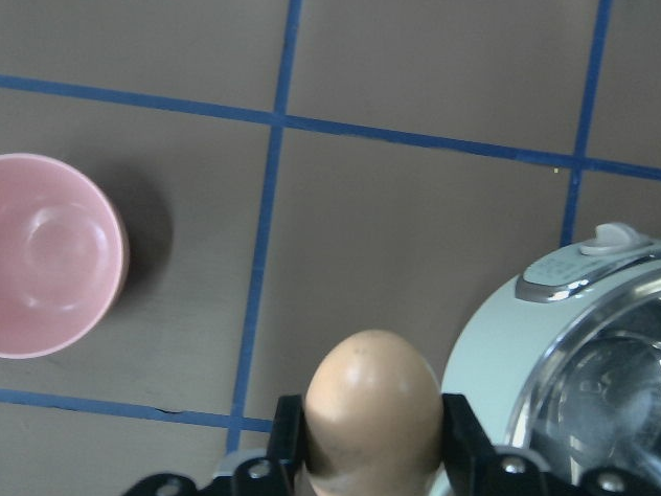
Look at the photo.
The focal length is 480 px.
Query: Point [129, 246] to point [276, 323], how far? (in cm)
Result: About 12.8 centimetres.
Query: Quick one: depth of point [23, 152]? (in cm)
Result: About 36.9 centimetres.
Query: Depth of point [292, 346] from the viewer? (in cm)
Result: About 37.9 centimetres.
